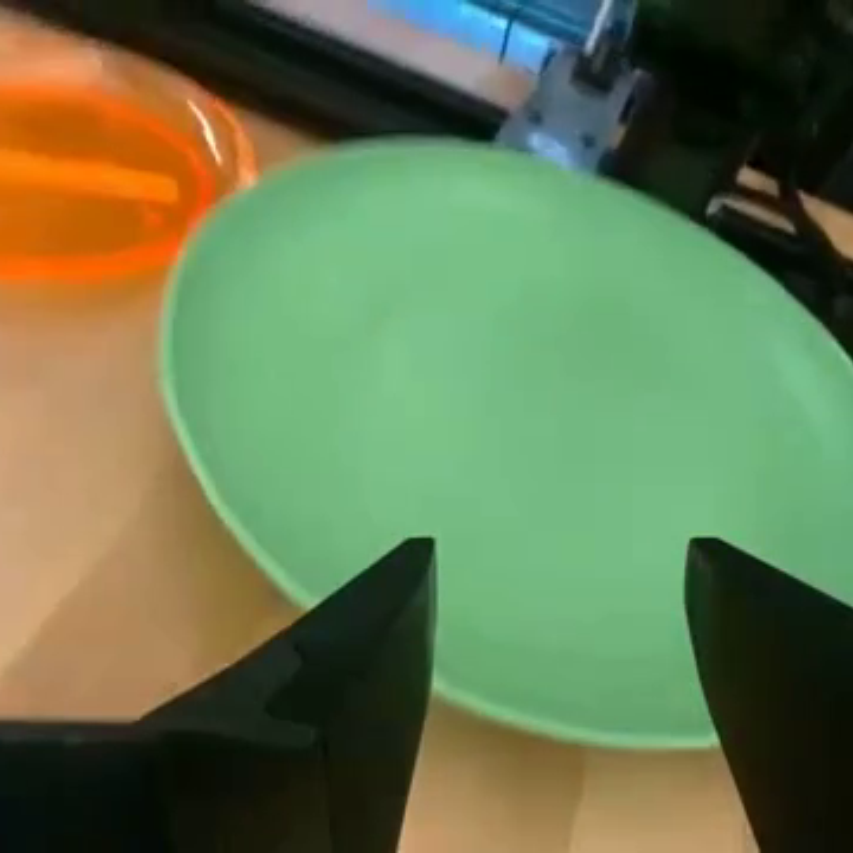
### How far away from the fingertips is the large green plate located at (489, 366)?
Approximately 6.8in

